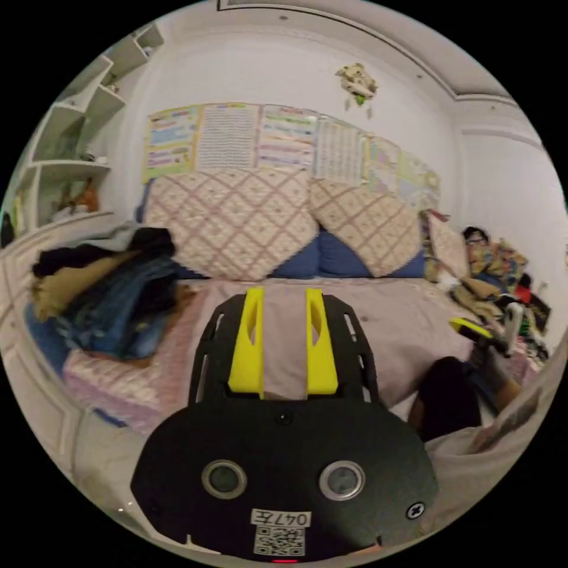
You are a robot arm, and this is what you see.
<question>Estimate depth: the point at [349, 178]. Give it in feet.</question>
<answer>5.6ft</answer>
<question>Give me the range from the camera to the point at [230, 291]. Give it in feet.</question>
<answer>3.6ft</answer>
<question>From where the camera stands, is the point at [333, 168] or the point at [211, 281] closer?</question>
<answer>the point at [211, 281]</answer>
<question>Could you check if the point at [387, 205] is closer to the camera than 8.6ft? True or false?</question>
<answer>true</answer>
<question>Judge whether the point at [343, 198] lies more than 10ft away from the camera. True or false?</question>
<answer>false</answer>
